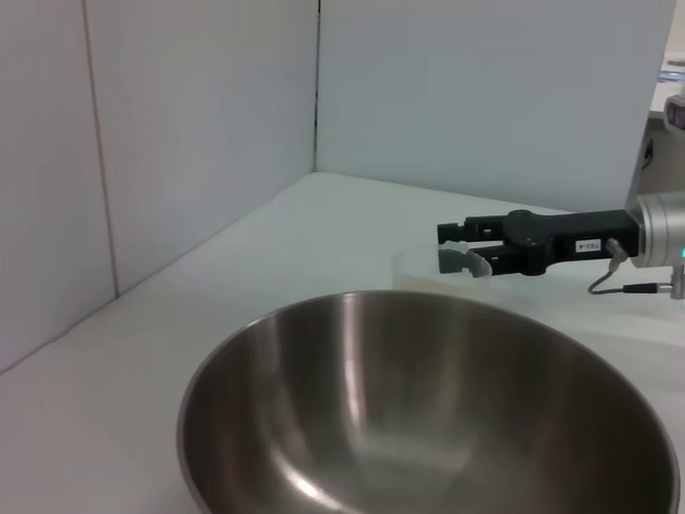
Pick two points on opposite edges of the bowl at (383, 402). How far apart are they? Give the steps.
Physical size ~ 22.1 cm
Edges: (183, 402), (647, 402)
Size in the image = 647 - 183 = 464 px
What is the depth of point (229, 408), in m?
0.333
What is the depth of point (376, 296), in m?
0.399
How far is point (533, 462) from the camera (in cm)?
36.7
